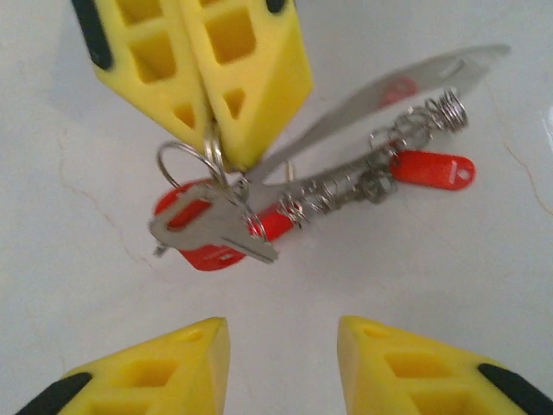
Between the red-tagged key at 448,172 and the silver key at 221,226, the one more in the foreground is the silver key.
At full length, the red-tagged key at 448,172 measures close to 4.8 cm.
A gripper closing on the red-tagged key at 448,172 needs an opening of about 2.1 cm.
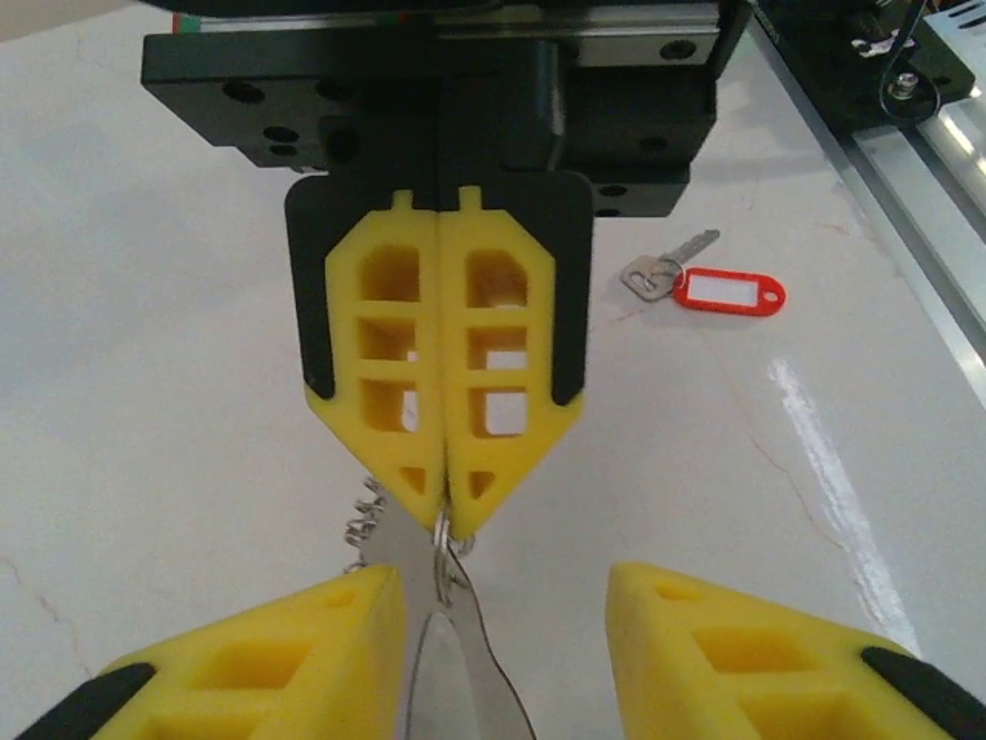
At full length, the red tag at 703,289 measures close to 4.8 cm.
